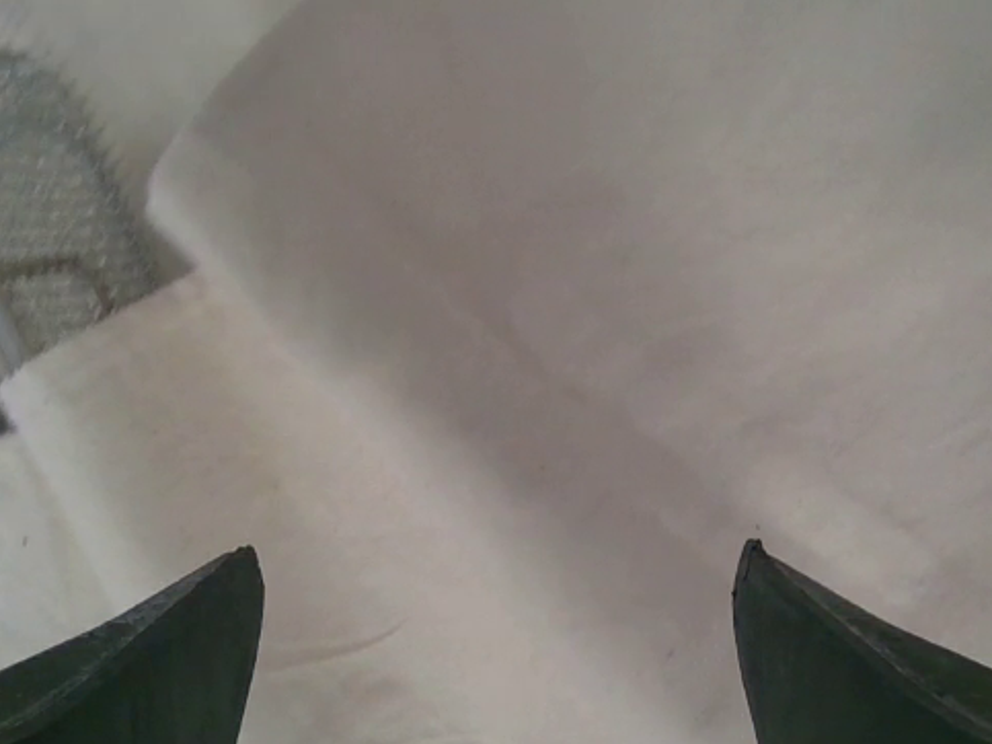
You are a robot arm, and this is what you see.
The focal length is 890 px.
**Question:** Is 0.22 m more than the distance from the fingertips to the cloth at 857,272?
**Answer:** Yes.

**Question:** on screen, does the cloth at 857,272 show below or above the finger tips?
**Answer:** Above.

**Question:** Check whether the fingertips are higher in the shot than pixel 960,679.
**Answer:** Yes.

